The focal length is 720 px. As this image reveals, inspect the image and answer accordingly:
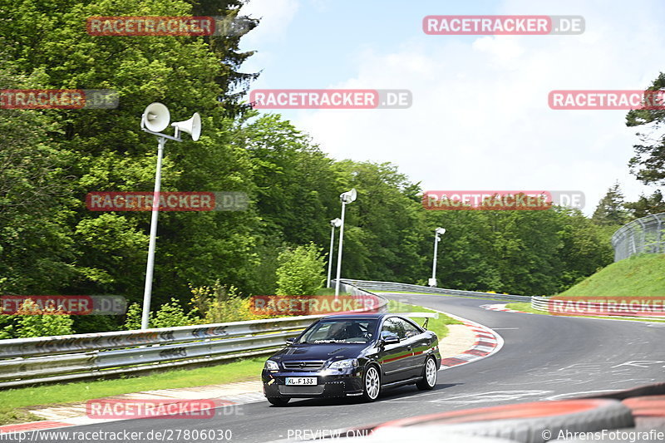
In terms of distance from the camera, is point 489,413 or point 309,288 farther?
point 309,288

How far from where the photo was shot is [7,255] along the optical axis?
87.6 ft

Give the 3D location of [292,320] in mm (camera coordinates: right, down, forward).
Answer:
(-1057, 2592, 18969)

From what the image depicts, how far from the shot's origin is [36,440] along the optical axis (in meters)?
8.49

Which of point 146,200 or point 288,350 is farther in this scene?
point 146,200

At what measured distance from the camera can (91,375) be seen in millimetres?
13805

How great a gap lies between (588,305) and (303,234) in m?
42.0

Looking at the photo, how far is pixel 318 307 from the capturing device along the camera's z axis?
3262cm

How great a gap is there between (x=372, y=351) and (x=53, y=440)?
5.36 meters

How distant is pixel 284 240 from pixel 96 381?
61175 mm

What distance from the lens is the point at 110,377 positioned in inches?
561

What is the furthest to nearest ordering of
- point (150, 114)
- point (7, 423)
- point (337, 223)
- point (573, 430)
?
point (337, 223) → point (150, 114) → point (7, 423) → point (573, 430)

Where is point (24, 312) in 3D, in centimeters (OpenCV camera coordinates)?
(-723, 215, 1700)

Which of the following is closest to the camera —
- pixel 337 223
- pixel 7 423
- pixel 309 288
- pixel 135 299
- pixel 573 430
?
pixel 573 430

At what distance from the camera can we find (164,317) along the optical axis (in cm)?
2331

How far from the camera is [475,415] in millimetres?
2439

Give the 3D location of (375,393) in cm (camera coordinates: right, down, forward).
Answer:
(71, 286, 1202)

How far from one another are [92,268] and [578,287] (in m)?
34.5

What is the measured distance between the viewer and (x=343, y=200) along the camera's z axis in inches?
1538

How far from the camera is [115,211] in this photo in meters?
33.8

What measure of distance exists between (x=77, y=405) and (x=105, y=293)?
24585mm

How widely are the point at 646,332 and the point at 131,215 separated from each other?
74.5ft

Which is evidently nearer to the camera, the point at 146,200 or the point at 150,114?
the point at 150,114
